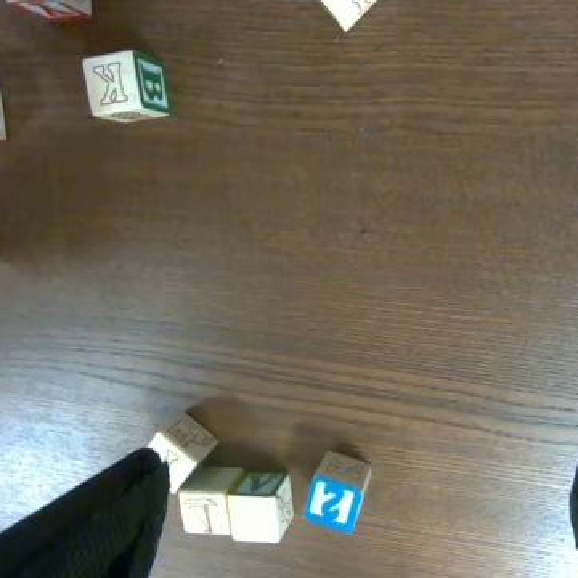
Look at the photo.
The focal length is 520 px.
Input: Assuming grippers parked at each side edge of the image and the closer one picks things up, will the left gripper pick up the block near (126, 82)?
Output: yes
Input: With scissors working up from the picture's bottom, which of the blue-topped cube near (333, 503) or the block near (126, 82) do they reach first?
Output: the blue-topped cube
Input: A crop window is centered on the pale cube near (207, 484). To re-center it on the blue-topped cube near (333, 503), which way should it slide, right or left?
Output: right
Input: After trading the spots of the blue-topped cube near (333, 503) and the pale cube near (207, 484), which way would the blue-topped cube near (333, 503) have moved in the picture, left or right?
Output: left
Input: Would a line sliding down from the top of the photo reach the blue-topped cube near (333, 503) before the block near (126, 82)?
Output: no
